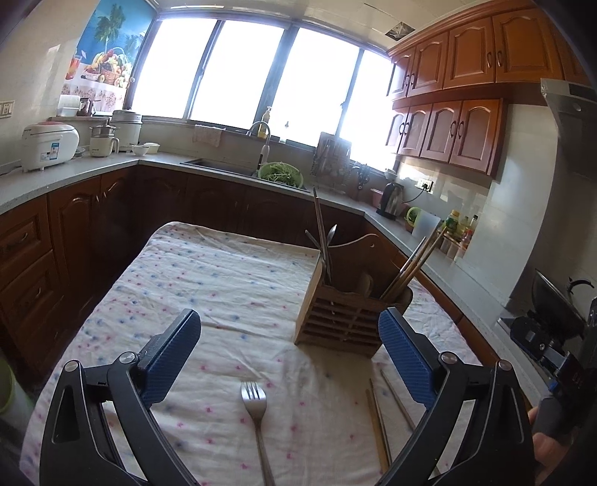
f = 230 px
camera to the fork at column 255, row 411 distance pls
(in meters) 0.204 m.
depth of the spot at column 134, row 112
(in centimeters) 113.7 cm.
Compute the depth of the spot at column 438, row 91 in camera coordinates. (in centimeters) 96.4 cm.
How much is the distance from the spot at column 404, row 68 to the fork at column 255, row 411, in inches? 83.0 in.
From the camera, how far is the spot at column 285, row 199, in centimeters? 129.3 cm.
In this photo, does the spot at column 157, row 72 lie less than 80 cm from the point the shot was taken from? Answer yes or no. No.
